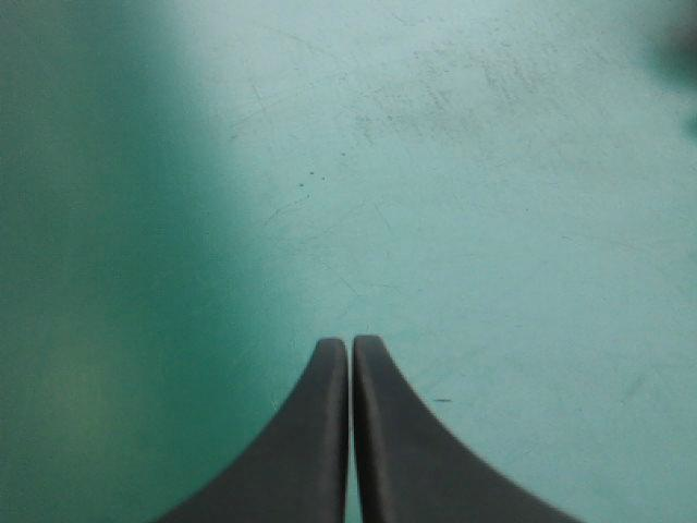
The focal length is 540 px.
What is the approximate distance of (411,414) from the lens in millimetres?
84

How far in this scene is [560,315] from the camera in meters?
0.32

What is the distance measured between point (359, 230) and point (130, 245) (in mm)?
158

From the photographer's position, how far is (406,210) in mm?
373

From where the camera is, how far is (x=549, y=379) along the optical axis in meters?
0.29

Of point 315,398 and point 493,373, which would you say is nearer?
point 315,398

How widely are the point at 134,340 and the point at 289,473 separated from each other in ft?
0.94

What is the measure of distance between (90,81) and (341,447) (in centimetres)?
49.9

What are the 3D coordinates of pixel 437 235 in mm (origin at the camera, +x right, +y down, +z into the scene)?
(62, 1, 358)

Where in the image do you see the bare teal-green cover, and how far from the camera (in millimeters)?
[456, 195], 378 millimeters

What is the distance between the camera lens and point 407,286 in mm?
335

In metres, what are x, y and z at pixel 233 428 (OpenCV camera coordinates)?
(-0.059, 0.104, 0.289)

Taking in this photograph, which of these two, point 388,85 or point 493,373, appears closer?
point 493,373

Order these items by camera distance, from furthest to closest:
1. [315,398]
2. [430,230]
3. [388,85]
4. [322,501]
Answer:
[388,85], [430,230], [315,398], [322,501]

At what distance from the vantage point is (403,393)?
0.297ft

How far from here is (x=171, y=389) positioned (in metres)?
0.30

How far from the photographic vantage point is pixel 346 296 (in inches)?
13.12

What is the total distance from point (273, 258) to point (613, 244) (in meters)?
0.22
